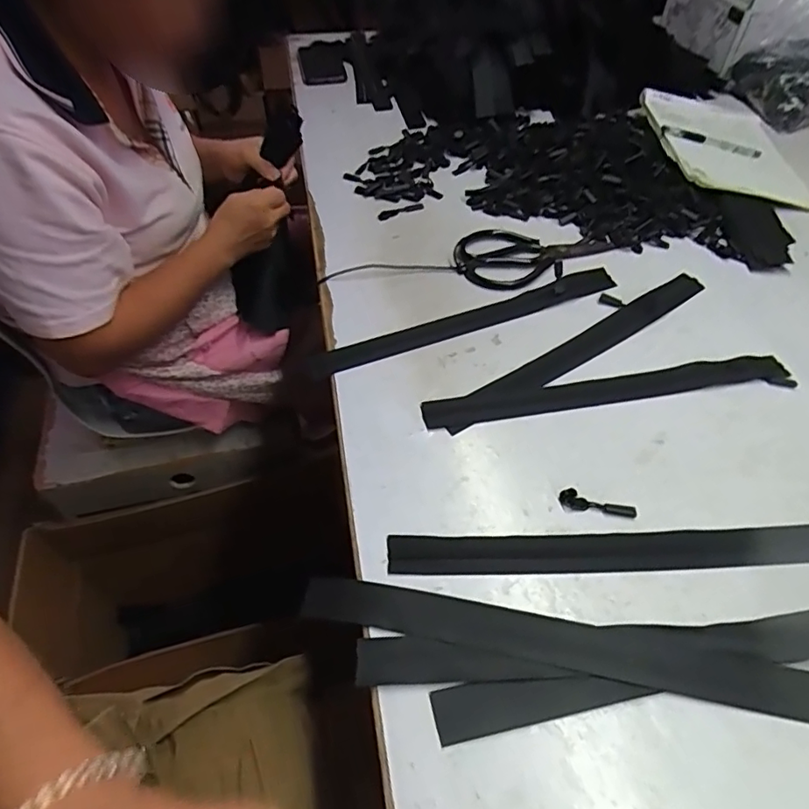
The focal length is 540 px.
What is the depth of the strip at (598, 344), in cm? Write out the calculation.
Edges: (481, 397), (691, 278)
Physical span: about 24.5 cm
Span in pixels = sqrt((691 - 481)^2 + (397 - 278)^2) = 241 px
Distance from the camera = focal length * physical span / span in pixels = 540 * 24.5 / 241 = 54.9 cm
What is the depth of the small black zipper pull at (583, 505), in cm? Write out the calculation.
Edges: (558, 494), (635, 517)
Physical span: about 6.4 cm
Span in pixels = sqrt((635 - 558)^2 + (517 - 494)^2) = 80 px
Distance from the camera = focal length * physical span / span in pixels = 540 * 6.4 / 80 = 43.2 cm
